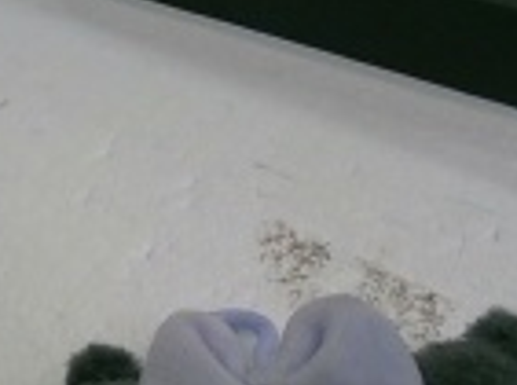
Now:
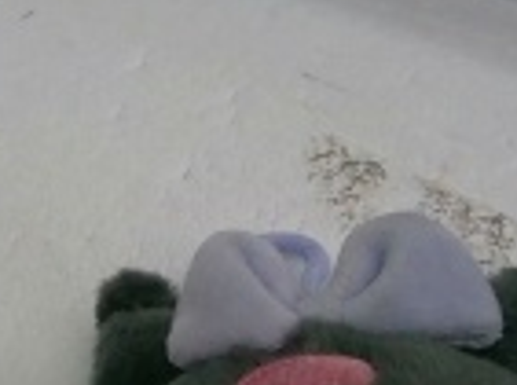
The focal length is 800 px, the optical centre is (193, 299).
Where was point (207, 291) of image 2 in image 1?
[167, 365]
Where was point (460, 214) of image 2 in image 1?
[396, 292]
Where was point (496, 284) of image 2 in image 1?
[420, 358]
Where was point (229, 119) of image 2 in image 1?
[188, 203]
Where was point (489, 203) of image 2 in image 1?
[422, 282]
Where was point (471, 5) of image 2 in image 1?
[405, 103]
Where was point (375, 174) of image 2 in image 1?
[321, 255]
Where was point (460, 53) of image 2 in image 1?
[396, 146]
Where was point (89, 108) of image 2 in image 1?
[59, 192]
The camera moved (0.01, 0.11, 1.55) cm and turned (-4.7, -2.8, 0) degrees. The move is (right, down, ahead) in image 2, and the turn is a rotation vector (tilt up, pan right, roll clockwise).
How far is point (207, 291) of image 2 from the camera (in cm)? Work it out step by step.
Same point in image 1: (167, 365)
Lens distortion: small
Corrected for the turn = (167, 365) rotated by (4.7, 2.8, 0) degrees = (206, 299)
Disparity in y = 299 - 291 = 8 px, too small to triangulate
Depth ~ 11.6 cm
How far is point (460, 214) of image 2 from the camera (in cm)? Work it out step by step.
Same point in image 1: (396, 292)
Lens distortion: small
Corrected for the turn = (396, 292) rotated by (4.7, 2.8, 0) degrees = (439, 226)
Disparity in x = 439 - 460 = -21 px
Pixels from centre = 439 - 193 = 246 px
Depth = (focal length * move right - pixels from centre * move ahead) / disparity = (800 * 0.01 - 246 * 1.55) / (-21) = (8 - 381.3) / (-21) = -373.3 / (-21) = 17.8 cm
